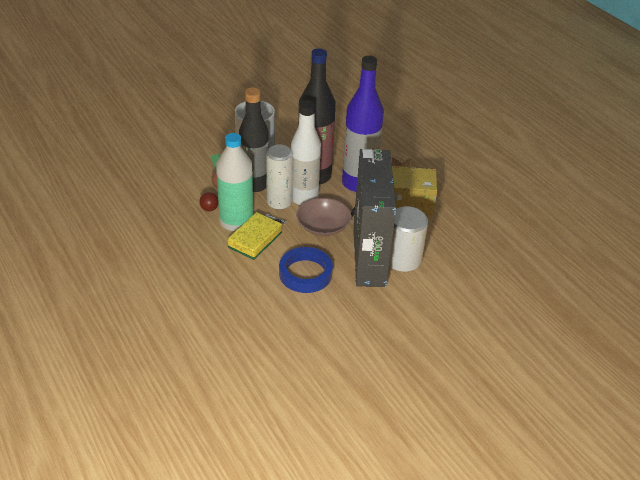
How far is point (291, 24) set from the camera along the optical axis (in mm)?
2358

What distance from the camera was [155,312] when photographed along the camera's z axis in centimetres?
153.5

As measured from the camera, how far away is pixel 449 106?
6.815 ft

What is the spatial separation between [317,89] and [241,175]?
9.45 inches

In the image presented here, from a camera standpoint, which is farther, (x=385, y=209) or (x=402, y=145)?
(x=402, y=145)

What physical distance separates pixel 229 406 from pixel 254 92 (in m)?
0.63

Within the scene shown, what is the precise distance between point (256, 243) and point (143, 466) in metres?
0.51

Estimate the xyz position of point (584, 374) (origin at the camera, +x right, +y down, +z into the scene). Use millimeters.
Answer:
(458, 233, 1464)

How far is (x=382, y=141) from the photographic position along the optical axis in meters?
1.96

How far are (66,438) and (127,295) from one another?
31.7cm

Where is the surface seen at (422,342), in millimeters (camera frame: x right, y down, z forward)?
(183, 183, 1505)

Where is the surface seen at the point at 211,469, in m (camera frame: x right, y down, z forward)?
(-0.167, 0.353, 1.298)

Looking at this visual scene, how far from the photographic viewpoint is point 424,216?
159.2 centimetres

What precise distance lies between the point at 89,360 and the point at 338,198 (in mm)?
631

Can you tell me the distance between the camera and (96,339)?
1483 millimetres

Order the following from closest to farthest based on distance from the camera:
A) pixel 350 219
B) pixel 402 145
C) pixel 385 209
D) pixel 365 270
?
1. pixel 385 209
2. pixel 365 270
3. pixel 350 219
4. pixel 402 145

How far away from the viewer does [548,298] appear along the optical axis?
1.60 m

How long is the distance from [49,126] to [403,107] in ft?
2.76

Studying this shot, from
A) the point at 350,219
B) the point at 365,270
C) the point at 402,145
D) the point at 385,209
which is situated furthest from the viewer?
the point at 402,145

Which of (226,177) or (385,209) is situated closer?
(385,209)

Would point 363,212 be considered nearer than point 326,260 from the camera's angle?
Yes

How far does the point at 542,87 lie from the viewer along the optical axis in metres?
2.16

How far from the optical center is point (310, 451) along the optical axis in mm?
1328
